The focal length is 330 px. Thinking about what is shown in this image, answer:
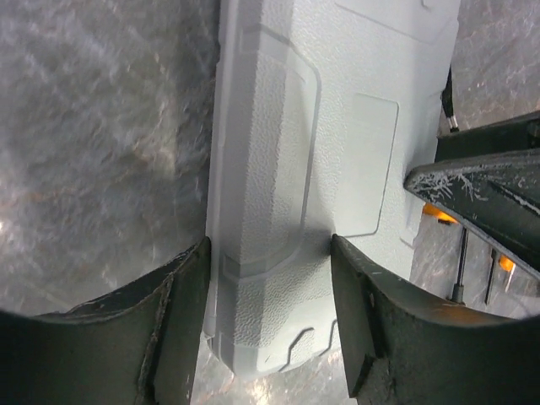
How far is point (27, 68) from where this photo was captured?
11.4cm

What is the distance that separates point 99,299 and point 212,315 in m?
0.069

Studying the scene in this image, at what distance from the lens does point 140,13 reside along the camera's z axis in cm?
12.9

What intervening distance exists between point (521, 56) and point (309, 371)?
335mm

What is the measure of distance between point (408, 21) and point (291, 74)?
0.220ft

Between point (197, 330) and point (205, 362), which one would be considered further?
point (205, 362)

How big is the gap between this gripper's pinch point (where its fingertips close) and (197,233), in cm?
4.0

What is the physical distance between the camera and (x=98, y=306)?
75mm

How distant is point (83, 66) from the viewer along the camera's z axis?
0.123m

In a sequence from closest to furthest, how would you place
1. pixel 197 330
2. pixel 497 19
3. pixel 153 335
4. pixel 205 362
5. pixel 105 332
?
1. pixel 105 332
2. pixel 153 335
3. pixel 197 330
4. pixel 205 362
5. pixel 497 19

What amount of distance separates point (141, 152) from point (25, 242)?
0.182ft

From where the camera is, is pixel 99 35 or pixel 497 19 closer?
pixel 99 35

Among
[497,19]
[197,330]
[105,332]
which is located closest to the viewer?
[105,332]

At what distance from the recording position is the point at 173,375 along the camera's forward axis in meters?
0.091

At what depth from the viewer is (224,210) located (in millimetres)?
132

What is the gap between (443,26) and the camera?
0.513 feet

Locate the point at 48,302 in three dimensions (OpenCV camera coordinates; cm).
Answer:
(-9.3, 4.1, 13.4)

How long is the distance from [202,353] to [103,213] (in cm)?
9.5

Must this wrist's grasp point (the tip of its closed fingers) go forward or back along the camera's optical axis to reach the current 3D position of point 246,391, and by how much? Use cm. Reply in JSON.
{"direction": "forward", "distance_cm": 5.7}

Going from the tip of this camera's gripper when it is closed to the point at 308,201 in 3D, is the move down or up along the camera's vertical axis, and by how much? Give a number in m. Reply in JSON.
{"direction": "up", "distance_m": 0.021}

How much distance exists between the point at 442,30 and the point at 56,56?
0.546 feet

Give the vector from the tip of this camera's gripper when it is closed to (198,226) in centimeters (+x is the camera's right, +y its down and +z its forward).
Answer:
(-3.6, -0.8, 1.4)

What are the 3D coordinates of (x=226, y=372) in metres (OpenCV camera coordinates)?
(-0.029, 0.100, 0.194)

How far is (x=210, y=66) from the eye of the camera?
0.149 m

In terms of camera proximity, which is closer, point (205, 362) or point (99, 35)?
point (99, 35)

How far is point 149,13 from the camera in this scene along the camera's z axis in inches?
5.16

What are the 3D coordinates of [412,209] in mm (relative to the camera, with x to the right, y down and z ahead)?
(73, 3, 177)
